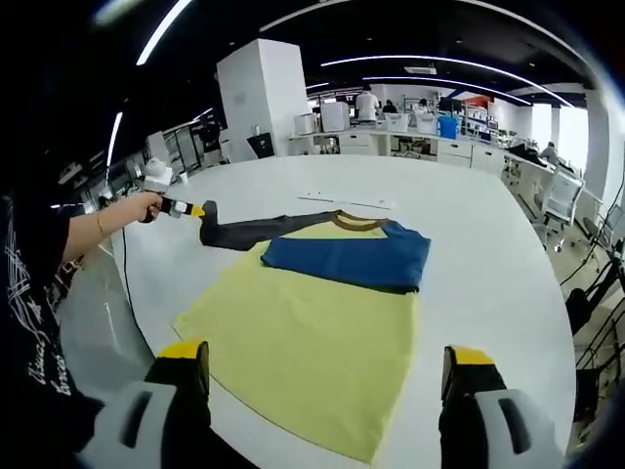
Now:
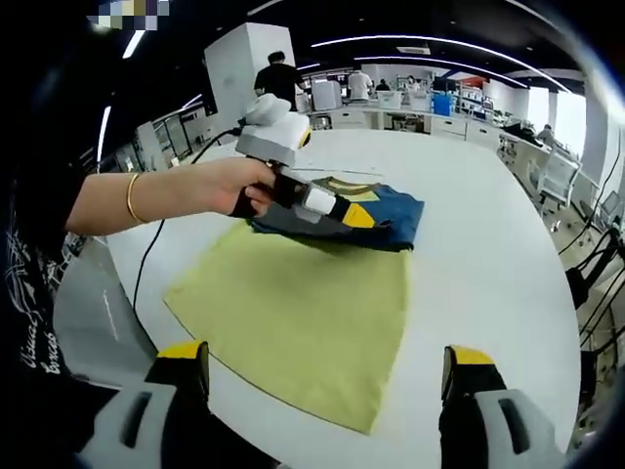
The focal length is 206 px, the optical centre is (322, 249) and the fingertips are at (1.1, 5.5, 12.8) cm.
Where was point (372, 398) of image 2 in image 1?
[374, 431]
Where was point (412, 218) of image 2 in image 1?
[419, 258]
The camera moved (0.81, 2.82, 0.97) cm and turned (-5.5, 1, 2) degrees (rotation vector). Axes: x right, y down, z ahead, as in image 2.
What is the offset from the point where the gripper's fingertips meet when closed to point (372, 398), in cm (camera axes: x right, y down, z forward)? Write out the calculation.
In image 1: (374, 431)
Lens distortion: too large to triangulate
Depth by eye ≈ 15.2 cm
Right of the camera ≈ 4.7 cm
Down from the camera ≈ 13.9 cm
From the fingertips = (right, down, depth) - fingertips = (4.7, 13.9, 15.2) - (1.1, 5.5, 12.8) = (3.6, 8.4, 2.4) cm
Between the fingers? no
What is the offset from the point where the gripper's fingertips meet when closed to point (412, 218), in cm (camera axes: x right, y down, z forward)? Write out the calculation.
In image 1: (419, 258)
Lens distortion: too large to triangulate
Depth by eye ≈ 32.4 cm
Right of the camera ≈ 15.3 cm
Down from the camera ≈ -5.4 cm
From the fingertips = (right, down, depth) - fingertips = (15.3, -5.4, 32.4) - (1.1, 5.5, 12.8) = (14.2, -10.9, 19.6) cm
Between the fingers? no
